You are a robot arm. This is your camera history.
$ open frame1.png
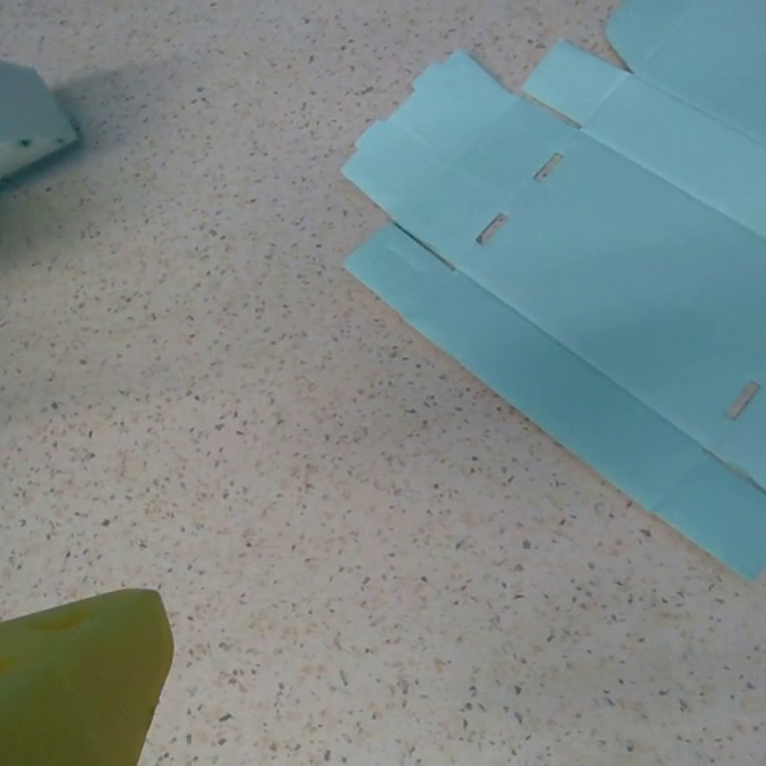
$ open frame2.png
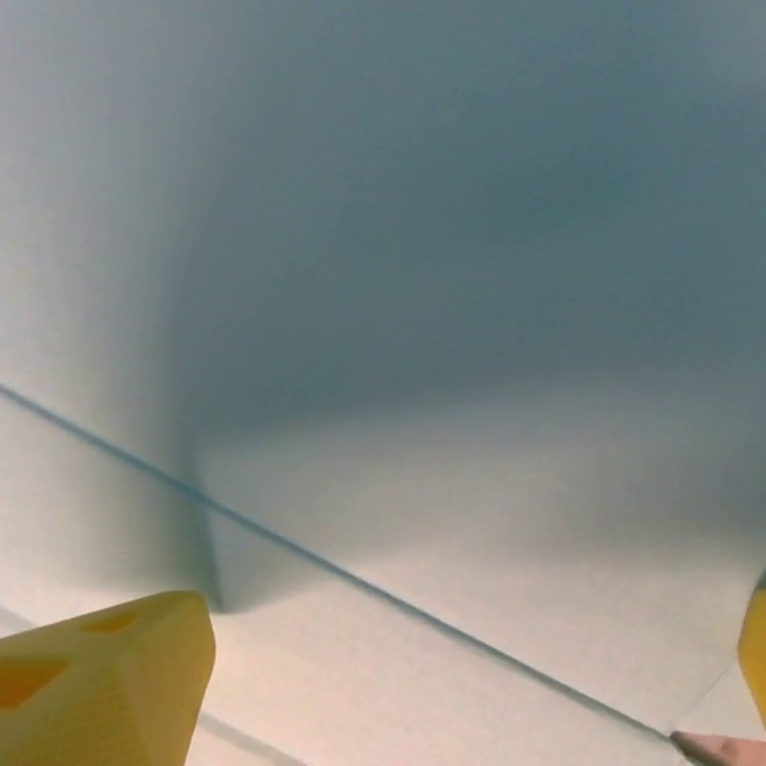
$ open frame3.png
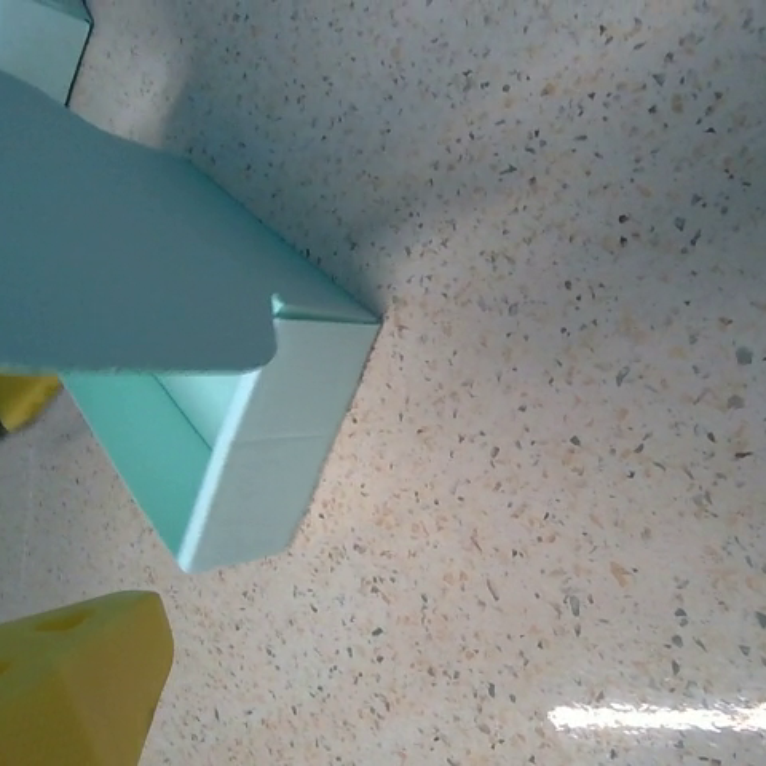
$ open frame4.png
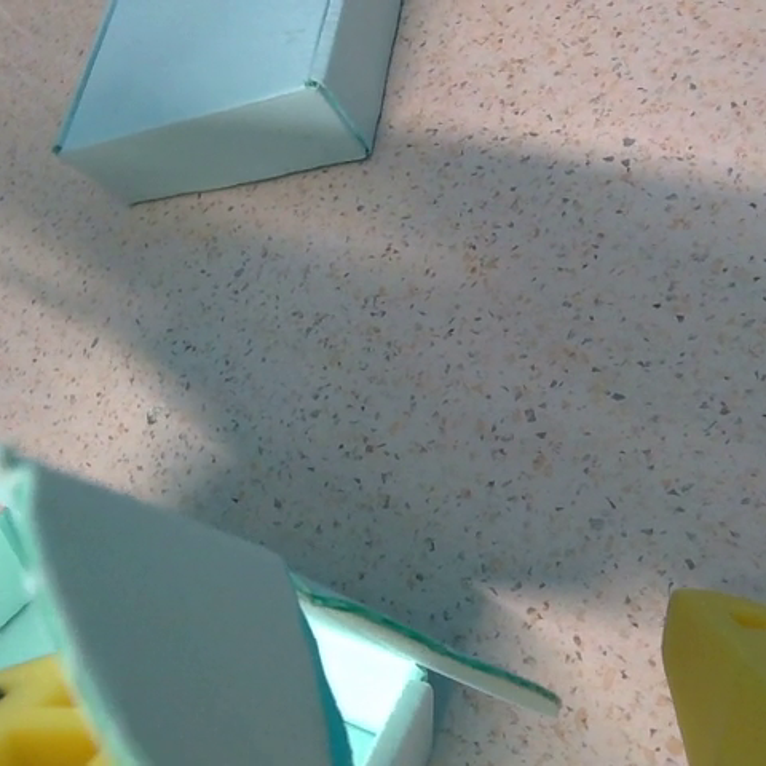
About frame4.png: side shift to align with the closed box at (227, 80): 10.1cm to the left
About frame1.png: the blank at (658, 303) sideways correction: 8.6cm to the right
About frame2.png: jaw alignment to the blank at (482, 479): 0.1cm to the right, then 2.0cm up
